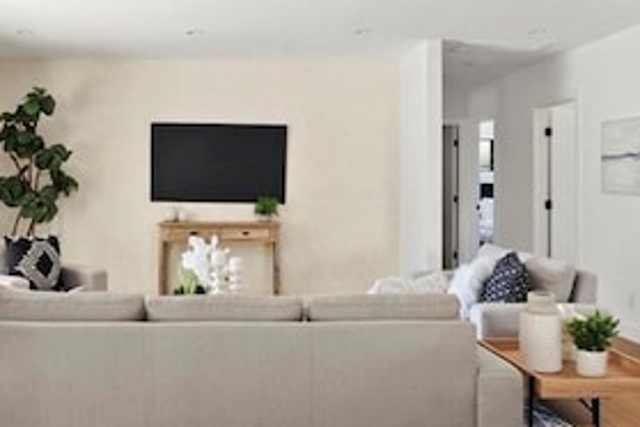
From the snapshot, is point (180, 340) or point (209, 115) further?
point (209, 115)

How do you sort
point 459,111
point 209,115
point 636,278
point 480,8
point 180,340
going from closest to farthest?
point 180,340
point 480,8
point 636,278
point 209,115
point 459,111

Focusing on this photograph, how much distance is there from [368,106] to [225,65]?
1.57 meters

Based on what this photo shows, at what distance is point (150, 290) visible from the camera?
6963mm

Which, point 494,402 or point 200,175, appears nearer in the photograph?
point 494,402

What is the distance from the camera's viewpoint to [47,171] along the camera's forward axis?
6.38 meters

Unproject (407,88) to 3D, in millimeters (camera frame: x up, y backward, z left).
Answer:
(1278, -6940, -841)

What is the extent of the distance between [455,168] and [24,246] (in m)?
6.55

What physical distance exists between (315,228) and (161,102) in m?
2.10

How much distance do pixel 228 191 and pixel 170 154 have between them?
0.72 meters

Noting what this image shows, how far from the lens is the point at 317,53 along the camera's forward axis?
664 cm

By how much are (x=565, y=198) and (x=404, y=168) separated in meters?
1.56

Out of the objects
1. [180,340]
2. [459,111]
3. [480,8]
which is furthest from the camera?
[459,111]

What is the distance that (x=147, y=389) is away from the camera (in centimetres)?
242

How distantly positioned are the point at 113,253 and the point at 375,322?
4967 millimetres

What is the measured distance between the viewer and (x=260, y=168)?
708 centimetres

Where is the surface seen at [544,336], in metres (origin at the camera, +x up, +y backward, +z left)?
(-0.46, -2.77, -0.84)

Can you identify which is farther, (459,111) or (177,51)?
(459,111)

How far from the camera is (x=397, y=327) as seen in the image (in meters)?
2.56

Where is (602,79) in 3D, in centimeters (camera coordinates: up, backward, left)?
(119, -621, -241)

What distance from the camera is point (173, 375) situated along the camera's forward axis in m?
2.43

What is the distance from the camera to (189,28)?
535 centimetres

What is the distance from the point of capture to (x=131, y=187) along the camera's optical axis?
6943mm
